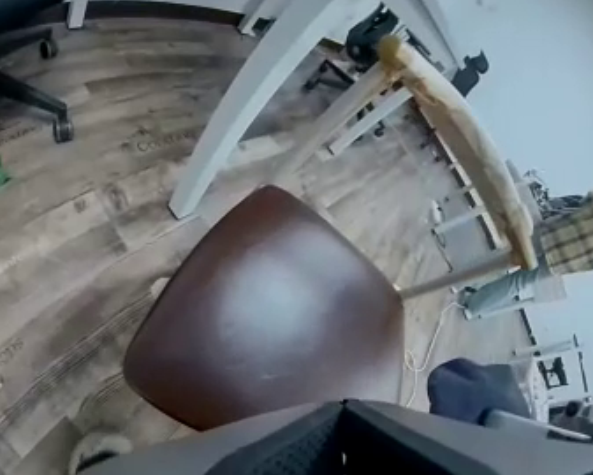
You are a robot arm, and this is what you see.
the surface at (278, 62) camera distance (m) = 0.379
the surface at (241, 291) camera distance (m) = 0.301
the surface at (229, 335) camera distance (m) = 0.269
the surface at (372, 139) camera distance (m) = 1.834
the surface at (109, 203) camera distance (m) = 0.645
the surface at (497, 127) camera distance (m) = 2.611
